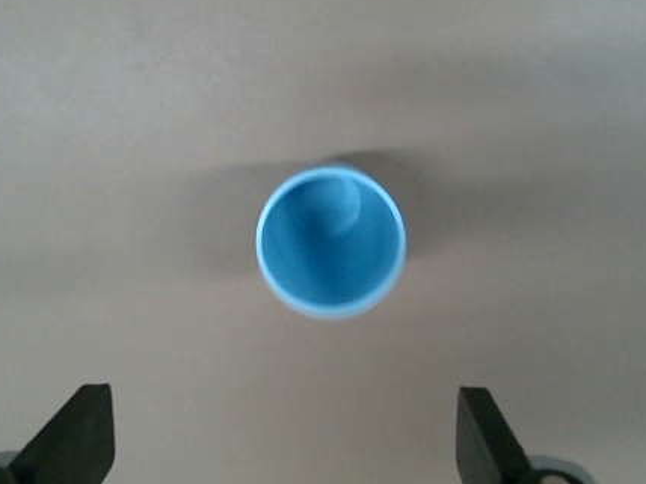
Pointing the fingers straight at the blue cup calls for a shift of 0.017 meters right and 0.015 meters up.
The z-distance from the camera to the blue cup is 0.399 meters.
